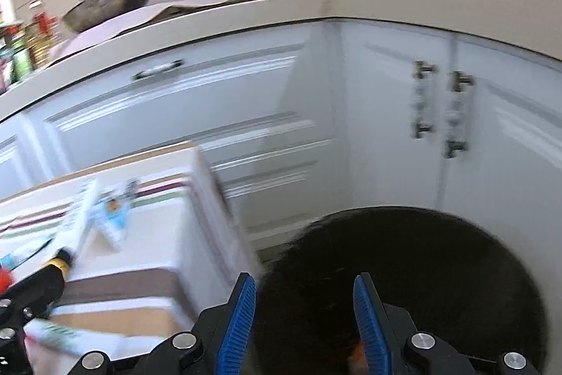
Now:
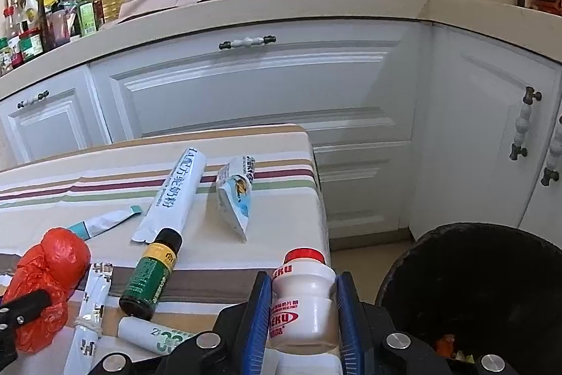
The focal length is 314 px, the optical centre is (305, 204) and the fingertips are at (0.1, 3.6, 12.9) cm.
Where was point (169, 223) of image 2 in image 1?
[67, 244]
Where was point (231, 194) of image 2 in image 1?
[101, 213]
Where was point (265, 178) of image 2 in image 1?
[146, 195]
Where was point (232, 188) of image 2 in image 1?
[102, 208]
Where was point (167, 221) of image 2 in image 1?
[66, 243]
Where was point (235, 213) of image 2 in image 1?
[107, 228]
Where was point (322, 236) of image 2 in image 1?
[181, 239]
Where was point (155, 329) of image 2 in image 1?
[56, 328]
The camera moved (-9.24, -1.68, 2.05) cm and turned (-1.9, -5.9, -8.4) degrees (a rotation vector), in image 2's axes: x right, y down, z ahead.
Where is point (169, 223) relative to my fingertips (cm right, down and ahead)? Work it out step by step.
Match in image 1: (67, 244)
Lens distortion: too large to triangulate
Depth ≈ 23.4 cm
Right of the camera ≈ -10.9 cm
Down from the camera ≈ 1.5 cm
From the fingertips = (right, down, depth) − fingertips = (-10.9, 1.5, 23.4) − (0.1, 3.6, 12.9) = (-11.0, -2.1, 10.5) cm
Between the fingers? no
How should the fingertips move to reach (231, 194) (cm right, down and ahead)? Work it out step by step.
Match in image 1: (101, 213)
Lens distortion: too large to triangulate
Depth ≈ 22.1 cm
Right of the camera = (x − centre x) × depth ÷ focal length = (231 − 305) × 22.1 ÷ 314 = -5.2 cm
Down from the camera = (y − centre y) × depth ÷ focal length = (194 − 204) × 22.1 ÷ 314 = -0.7 cm
From the fingertips = (right, down, depth) − fingertips = (-5.2, -0.7, 22.1) − (0.1, 3.6, 12.9) = (-5.3, -4.3, 9.2) cm
Between the fingers? no
